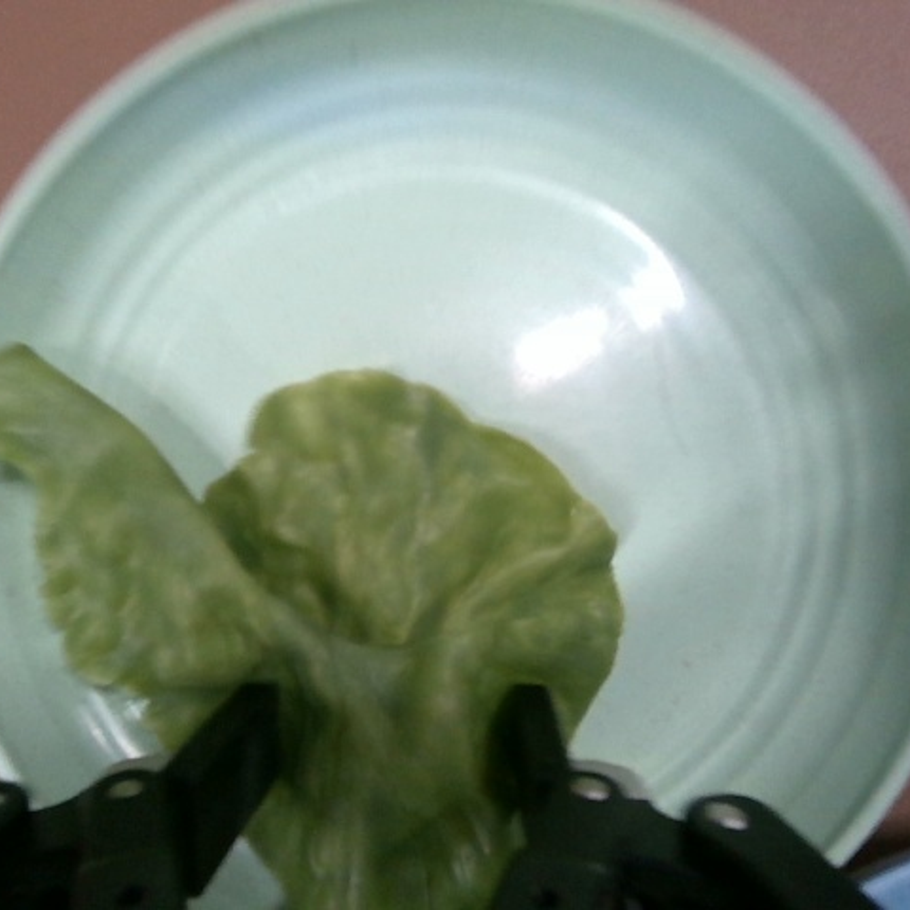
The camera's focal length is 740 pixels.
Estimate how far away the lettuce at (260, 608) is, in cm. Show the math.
Physical size ≈ 8.6 cm
Opposite edges: (146, 714), (466, 417)
Size in the image = √((466 - 146)² + (714 - 417)²) = 437 px
Distance from the camera = focal length · physical size / size in the image = 740 · 8.6 / 437 = 14.6 cm
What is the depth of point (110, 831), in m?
0.098
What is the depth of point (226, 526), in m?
0.151
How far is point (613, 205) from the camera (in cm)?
16.9
